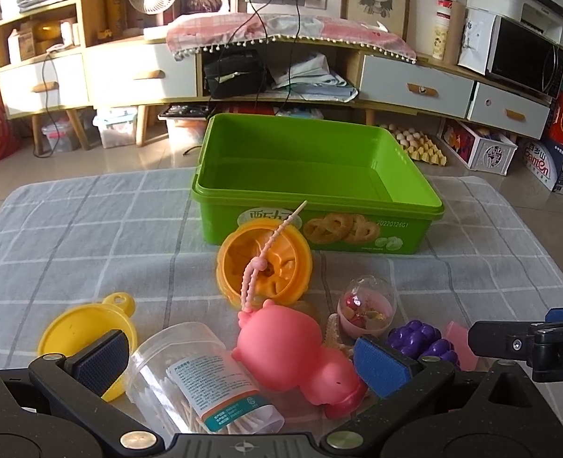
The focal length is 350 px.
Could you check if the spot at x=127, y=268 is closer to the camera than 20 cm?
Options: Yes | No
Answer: No
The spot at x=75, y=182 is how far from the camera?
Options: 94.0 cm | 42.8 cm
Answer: 42.8 cm
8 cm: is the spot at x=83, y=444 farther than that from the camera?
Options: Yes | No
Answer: No
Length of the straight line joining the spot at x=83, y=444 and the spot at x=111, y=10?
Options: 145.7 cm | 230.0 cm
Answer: 145.7 cm
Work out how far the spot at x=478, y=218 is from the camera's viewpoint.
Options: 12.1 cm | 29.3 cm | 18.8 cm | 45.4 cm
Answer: 45.4 cm
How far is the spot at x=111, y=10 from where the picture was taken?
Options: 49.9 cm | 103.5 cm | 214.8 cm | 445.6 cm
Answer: 103.5 cm
